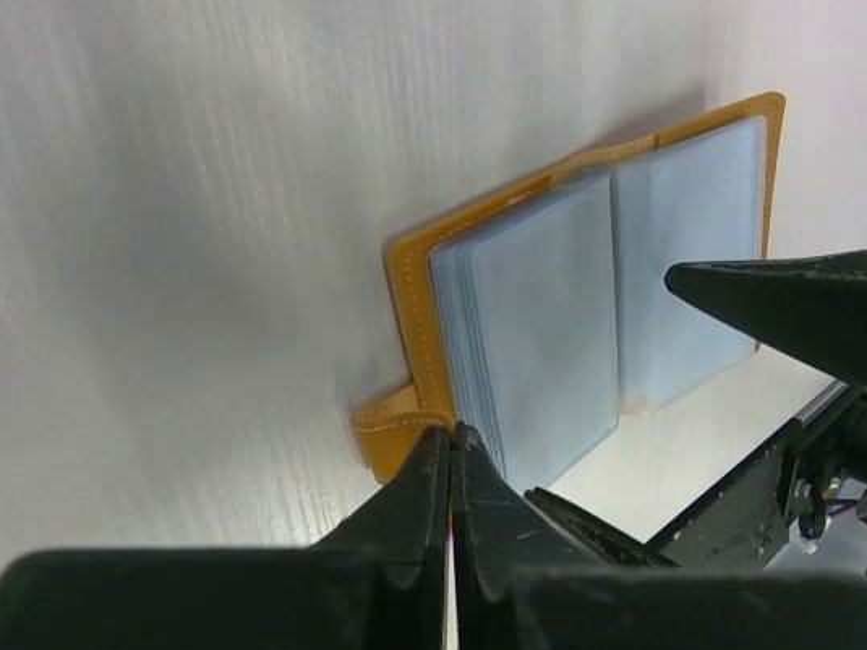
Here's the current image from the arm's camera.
Input: Report fingertip-to-card holder seen at (707, 169) range.
Output: 13.1 centimetres
